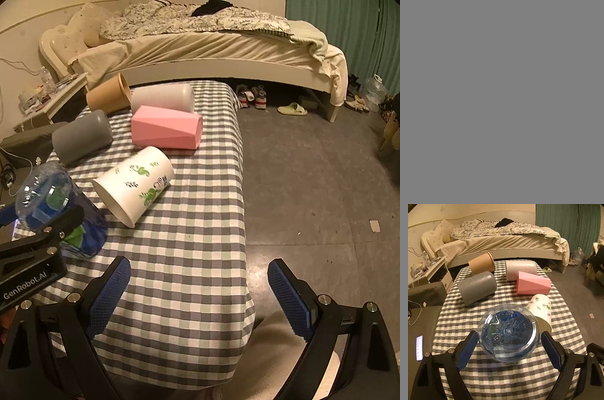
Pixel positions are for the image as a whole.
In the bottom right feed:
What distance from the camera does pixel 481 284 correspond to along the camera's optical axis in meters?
0.232

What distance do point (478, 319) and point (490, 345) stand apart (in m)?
0.137

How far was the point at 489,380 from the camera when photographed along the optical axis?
12.9 centimetres

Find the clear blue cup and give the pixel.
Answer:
(508, 335)

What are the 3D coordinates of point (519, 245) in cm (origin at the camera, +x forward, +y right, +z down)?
(104.1, 16.2, -73.6)

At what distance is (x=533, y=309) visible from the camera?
16.1cm

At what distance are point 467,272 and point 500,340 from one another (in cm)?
38.9

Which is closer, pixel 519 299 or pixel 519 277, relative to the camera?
pixel 519 277

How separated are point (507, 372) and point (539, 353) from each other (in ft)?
0.253

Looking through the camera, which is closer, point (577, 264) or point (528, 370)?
point (528, 370)

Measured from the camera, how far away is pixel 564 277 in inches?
50.45

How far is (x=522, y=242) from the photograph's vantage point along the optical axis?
100.7 centimetres

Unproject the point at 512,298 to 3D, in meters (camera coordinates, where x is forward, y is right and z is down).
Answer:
(0.268, 0.018, -0.009)

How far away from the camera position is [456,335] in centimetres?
19.6

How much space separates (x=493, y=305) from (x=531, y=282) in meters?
0.120

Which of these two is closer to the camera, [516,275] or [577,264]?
[516,275]

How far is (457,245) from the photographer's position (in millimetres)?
941

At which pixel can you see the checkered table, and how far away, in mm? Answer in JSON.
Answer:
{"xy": [460, 312], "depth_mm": 241}

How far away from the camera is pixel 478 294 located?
0.235m
